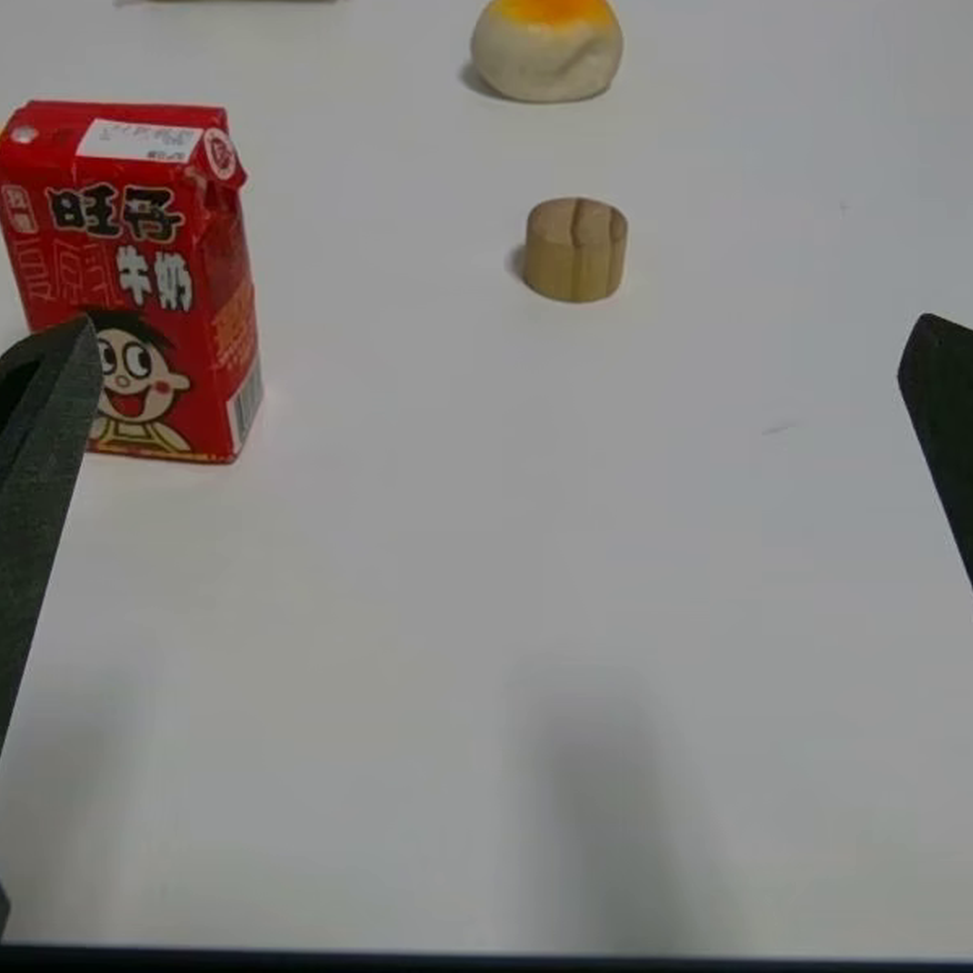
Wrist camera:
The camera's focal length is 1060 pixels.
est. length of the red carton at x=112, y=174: 0.090 metres
